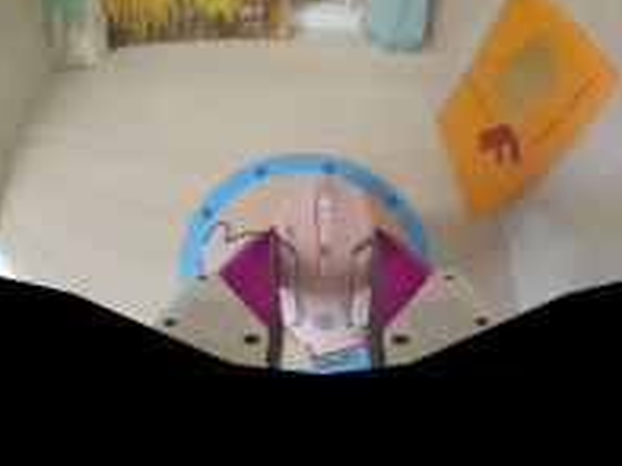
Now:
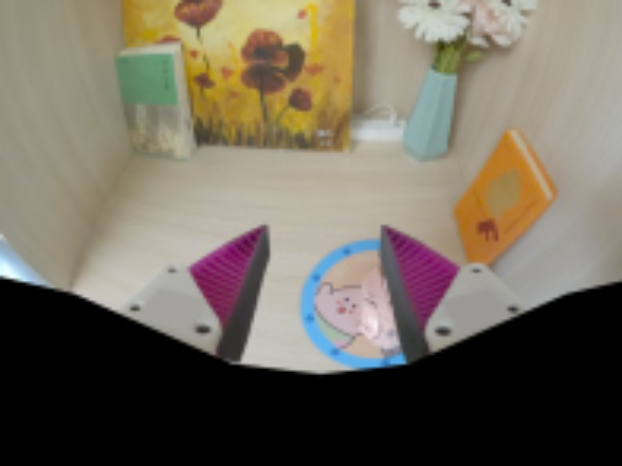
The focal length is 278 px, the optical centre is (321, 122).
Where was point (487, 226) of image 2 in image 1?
[498, 138]
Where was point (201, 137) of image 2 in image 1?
[113, 38]
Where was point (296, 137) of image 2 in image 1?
[215, 20]
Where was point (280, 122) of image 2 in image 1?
[195, 0]
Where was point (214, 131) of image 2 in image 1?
[125, 27]
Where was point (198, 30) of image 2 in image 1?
out of view
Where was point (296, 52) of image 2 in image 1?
out of view
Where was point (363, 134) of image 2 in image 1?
[306, 19]
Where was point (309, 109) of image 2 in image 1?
out of view
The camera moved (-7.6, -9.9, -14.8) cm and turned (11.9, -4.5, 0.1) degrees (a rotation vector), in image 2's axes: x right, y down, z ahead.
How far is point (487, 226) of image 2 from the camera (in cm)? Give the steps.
Same point in image 1: (498, 138)
Lens distortion: too large to triangulate
Depth by eye: about 33.3 cm
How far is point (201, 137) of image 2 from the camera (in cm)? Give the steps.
Same point in image 1: (113, 38)
Lens distortion: too large to triangulate
Depth by eye: about 57.3 cm
